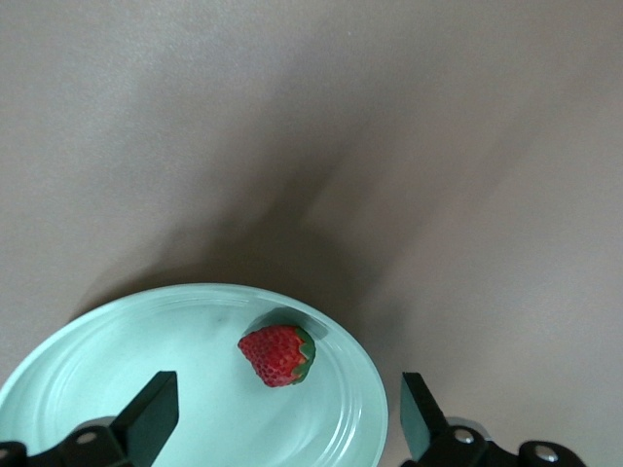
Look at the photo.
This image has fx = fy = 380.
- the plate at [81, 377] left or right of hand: left
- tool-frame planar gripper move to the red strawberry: left: 0.6 cm, up: 0.6 cm
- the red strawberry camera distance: 18.1 cm
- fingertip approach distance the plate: 2.3 cm
